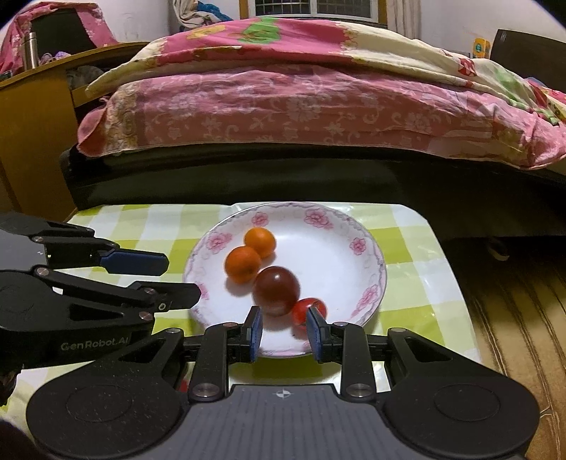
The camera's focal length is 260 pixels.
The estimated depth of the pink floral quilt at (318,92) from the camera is 28.6 centimeters.
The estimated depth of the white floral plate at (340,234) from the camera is 26.7 centimeters.
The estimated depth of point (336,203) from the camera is 32.3 centimeters.
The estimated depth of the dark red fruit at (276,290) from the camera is 20.0 centimeters.
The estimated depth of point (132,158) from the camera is 34.2 centimeters.
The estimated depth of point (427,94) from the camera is 27.7 centimeters.
